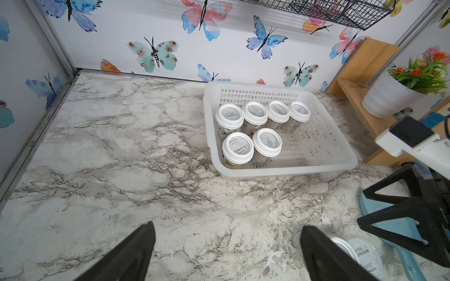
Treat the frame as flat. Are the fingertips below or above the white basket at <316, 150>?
Below
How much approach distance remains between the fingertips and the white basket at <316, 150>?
31.4 cm
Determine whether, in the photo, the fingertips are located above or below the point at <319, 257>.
Above
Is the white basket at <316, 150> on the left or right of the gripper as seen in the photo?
Right
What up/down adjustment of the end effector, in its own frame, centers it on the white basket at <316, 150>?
12.4 cm down
